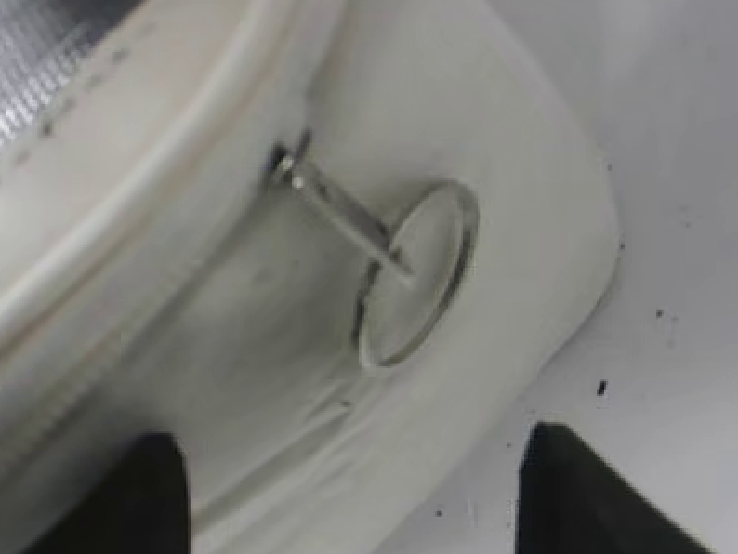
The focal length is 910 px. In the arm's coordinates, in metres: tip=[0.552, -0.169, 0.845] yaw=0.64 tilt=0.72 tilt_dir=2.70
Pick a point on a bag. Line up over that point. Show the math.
Bag: at (64, 233)
Where the gripper would land: (484, 502)
Gap right in the image: about -0.010 m
Gap up in the image: about 0.026 m
Image right, in the arm's axes = (cos(yaw), sin(yaw)) = (cos(0.64), sin(0.64)) = (0.802, 0.597)
Image up, in the arm's axes = (-sin(yaw), cos(yaw)) = (-0.597, 0.802)
Move = gap right * image right + gap up * image up = -0.010 * (0.802, 0.597) + 0.026 * (-0.597, 0.802) = (-0.024, 0.015) m
Target = tip + move = (0.552, -0.169) + (-0.024, 0.015) = (0.528, -0.154) m
Distance to move = sqrt((-0.024)^2 + 0.015^2) = 0.028 m
Lined up before moving (within 0.02 m)? 0.028 >= 0.02, so no
